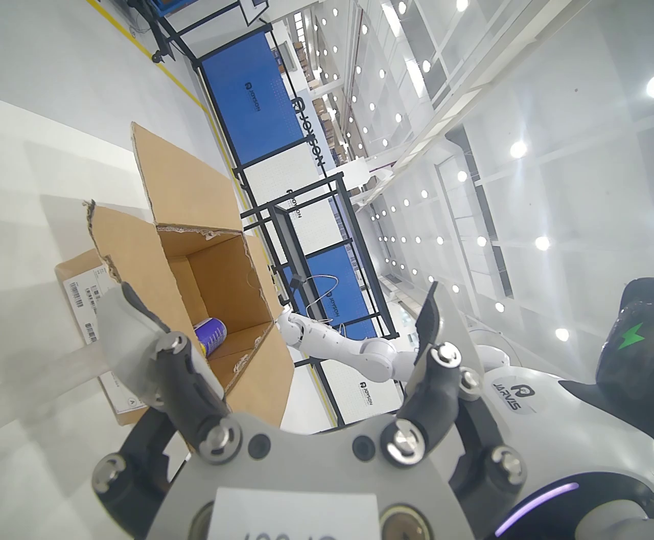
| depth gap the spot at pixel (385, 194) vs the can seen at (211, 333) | 5.80 meters |
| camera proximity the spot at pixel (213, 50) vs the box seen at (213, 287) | The box seen at (213, 287) |
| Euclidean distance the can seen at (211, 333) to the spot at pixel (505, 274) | 5.81 meters |
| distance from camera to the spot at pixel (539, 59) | 2.98 meters |
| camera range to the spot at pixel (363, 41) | 4.43 meters |
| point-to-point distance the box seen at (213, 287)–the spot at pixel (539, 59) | 5.11 meters |
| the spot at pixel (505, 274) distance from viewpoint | 4.69 meters |
